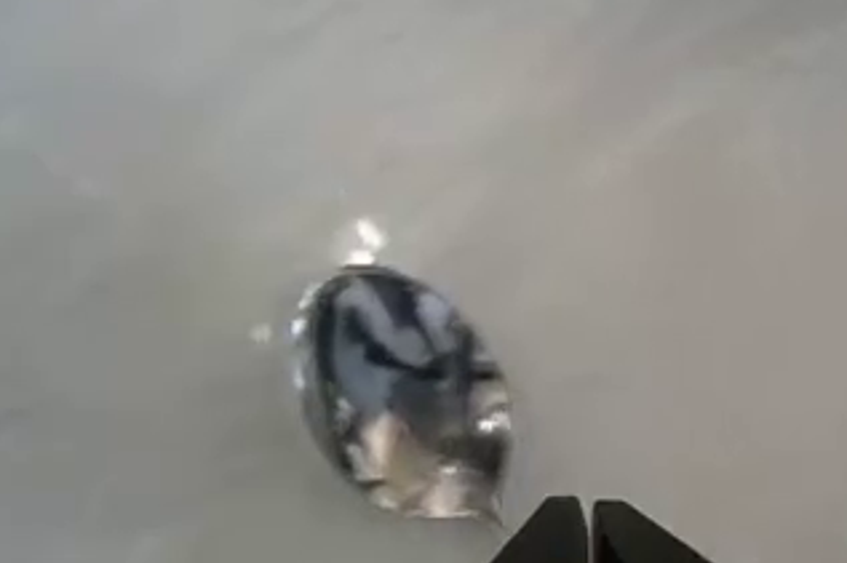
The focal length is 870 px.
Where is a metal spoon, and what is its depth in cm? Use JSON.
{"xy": [399, 377], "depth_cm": 17.9}
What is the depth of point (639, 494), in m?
0.208
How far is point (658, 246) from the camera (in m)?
0.204
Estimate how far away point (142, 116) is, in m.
0.160
